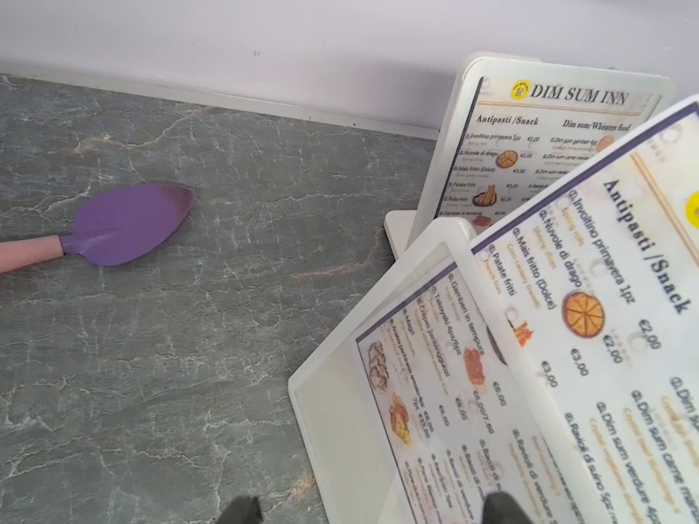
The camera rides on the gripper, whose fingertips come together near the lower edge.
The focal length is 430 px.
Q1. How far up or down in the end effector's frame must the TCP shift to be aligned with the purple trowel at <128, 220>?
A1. Down by 4.0 cm

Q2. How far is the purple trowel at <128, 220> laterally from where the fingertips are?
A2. Left by 21.1 cm

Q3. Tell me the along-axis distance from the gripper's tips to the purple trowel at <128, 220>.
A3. Approximately 30.3 cm

